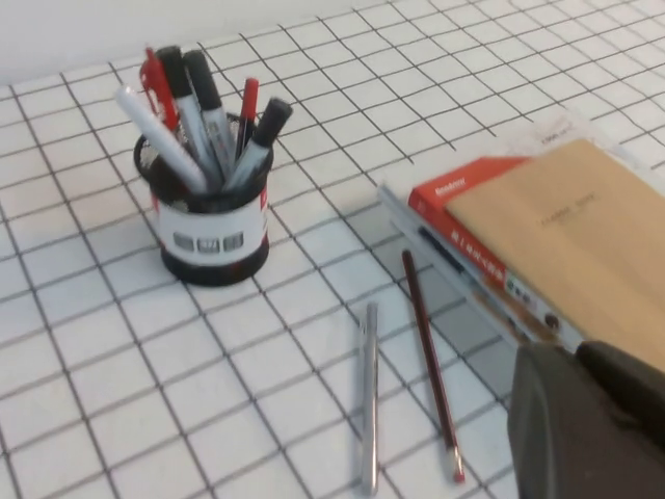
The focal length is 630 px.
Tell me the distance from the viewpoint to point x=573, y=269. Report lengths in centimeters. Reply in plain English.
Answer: Point x=573, y=269 is at a depth of 41.5 cm.
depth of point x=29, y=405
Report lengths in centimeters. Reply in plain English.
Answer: From where the picture was taken, point x=29, y=405 is about 40.4 cm away.
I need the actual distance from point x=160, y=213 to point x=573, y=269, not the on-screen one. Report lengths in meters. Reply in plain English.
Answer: The 3D distance between point x=160, y=213 and point x=573, y=269 comes to 0.278 m.
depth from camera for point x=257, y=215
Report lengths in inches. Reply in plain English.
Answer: The range from the camera to point x=257, y=215 is 17.2 in.
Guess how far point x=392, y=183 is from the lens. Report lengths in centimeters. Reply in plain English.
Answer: The camera is separated from point x=392, y=183 by 50.0 cm.
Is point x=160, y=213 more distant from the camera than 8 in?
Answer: Yes.
